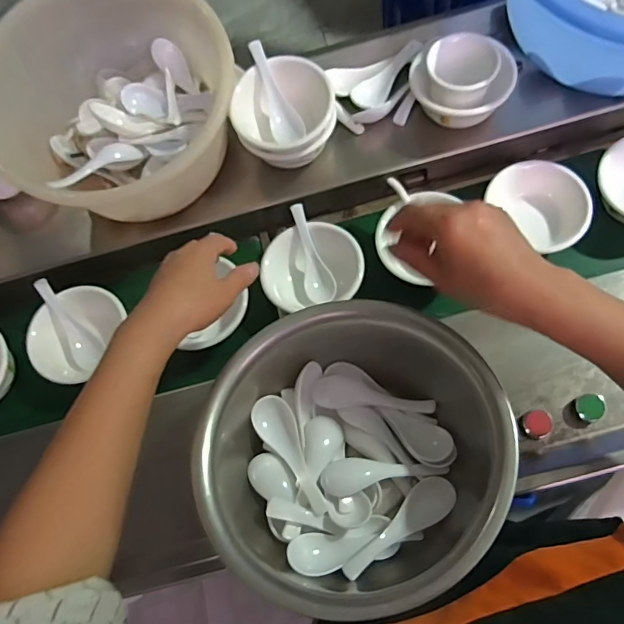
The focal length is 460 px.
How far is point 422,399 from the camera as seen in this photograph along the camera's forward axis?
432 mm

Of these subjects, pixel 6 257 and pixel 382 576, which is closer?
pixel 382 576

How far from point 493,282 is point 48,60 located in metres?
0.563

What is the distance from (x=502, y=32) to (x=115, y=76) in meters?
0.481

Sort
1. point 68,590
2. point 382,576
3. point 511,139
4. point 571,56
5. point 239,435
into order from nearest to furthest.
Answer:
point 68,590, point 382,576, point 239,435, point 571,56, point 511,139

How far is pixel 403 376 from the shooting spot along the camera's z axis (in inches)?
17.07

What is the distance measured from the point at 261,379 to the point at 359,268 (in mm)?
172

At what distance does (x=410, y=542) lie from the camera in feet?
1.218

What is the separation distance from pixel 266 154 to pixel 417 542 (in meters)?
0.442

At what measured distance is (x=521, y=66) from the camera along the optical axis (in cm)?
61.0

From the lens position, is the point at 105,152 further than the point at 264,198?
No

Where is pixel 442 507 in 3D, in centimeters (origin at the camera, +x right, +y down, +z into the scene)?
(11.5, 17.2, 36.9)

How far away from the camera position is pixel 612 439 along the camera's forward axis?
41.3 cm

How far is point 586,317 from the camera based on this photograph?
0.301m

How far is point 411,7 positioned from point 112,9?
94.9 centimetres

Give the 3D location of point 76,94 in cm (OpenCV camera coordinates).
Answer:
(-27.3, -24.5, 63.8)

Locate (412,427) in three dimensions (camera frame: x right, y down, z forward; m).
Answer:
(0.095, 0.109, 0.407)

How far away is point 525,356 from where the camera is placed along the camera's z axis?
45.3 centimetres

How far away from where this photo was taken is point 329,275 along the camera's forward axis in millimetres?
547

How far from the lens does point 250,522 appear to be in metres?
0.377

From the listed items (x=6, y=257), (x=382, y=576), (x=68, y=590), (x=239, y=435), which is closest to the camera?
(x=68, y=590)

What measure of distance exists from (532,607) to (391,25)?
5.279 feet

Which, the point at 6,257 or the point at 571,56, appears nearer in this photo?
the point at 571,56
